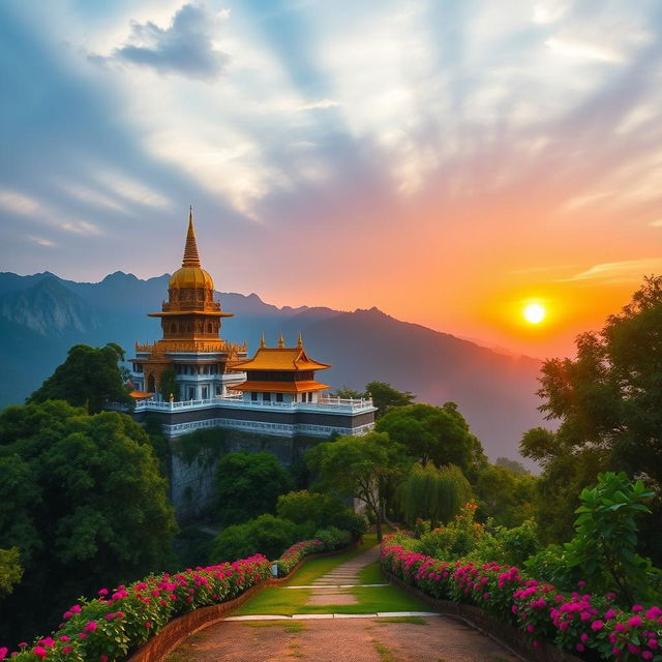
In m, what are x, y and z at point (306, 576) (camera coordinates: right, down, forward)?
(-0.77, 7.83, 16.94)

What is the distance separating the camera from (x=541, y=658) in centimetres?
666

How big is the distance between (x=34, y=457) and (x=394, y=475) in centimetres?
1557

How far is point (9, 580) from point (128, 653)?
44.9 ft

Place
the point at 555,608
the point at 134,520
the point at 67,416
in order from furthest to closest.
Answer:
the point at 67,416 > the point at 134,520 > the point at 555,608

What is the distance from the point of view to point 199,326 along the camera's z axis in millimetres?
40406

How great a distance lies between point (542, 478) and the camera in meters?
16.2

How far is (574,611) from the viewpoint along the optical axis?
19.7 feet

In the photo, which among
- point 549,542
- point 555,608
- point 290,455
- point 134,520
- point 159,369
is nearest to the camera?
point 555,608

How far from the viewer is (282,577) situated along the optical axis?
15.8 m

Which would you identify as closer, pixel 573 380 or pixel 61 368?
pixel 573 380

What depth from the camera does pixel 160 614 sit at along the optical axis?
7.50 metres

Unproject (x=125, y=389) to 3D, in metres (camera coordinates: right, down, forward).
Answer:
(-12.91, 3.68, 33.44)

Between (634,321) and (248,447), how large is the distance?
25.3 m

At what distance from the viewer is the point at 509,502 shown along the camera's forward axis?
1166 inches

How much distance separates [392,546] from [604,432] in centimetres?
711

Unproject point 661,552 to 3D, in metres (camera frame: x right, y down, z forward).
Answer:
(7.12, 4.78, 11.46)

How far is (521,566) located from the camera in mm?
9531

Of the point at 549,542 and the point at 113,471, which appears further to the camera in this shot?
the point at 113,471

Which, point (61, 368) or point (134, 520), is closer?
point (134, 520)

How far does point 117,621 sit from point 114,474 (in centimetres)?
1572

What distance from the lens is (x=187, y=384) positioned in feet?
124

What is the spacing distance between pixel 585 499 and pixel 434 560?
6.68 meters
